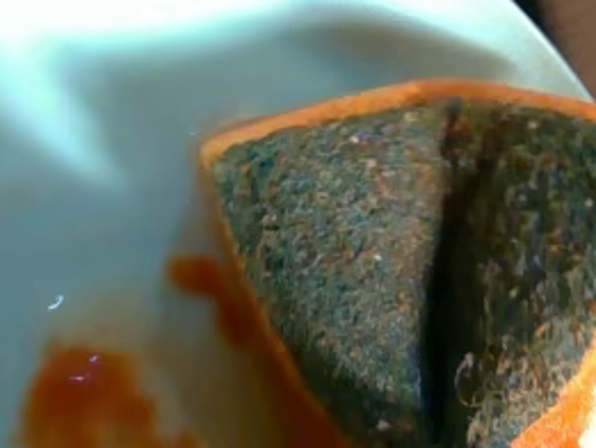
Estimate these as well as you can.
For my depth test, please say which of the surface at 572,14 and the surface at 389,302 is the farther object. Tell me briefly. The surface at 572,14.
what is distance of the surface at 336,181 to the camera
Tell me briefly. 8.9 cm.
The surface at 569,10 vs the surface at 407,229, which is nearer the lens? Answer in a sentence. It looks like the surface at 407,229 is nearer.
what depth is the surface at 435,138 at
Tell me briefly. 8.9 cm or so.
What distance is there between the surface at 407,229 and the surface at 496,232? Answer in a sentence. That's roughly 1.1 cm.
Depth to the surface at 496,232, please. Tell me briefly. Roughly 8.5 cm.
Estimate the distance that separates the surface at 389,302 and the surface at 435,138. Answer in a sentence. It comes to 2.1 cm.
